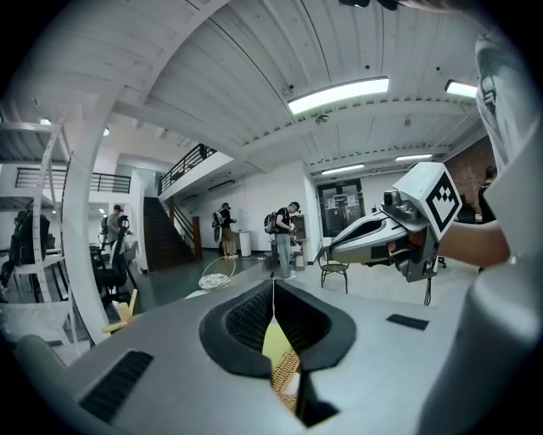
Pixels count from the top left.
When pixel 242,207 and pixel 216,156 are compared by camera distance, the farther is pixel 242,207.
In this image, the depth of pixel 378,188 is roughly 4.23 m.
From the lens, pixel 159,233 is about 3.28 m away.
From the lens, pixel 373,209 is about 4.03 m away.
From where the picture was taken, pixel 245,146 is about 2.48 m away.
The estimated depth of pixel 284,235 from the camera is 2.51 m.
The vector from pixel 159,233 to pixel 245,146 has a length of 3.75 m.
